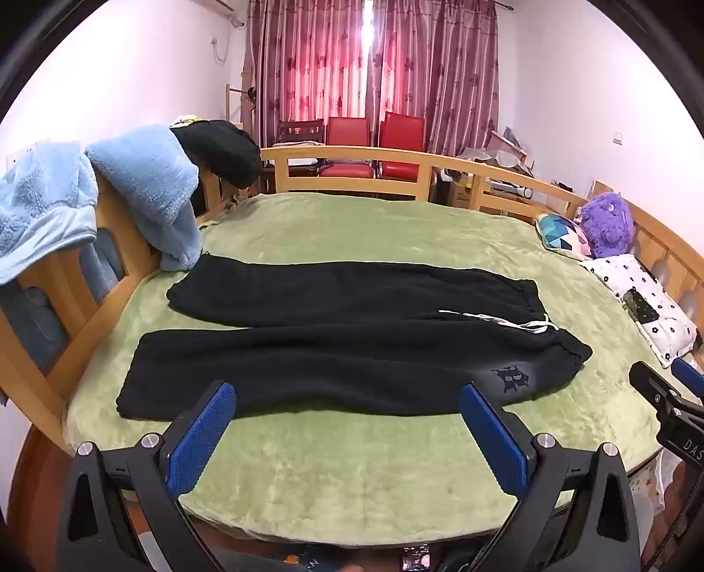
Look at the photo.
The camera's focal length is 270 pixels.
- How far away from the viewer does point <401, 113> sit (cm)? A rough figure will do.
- 198cm
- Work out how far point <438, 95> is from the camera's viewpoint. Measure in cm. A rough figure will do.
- 185cm
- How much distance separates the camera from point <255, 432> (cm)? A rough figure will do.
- 35cm
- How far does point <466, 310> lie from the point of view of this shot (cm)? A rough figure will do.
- 56cm
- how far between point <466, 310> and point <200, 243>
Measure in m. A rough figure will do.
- 0.78m
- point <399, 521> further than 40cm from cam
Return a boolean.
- false
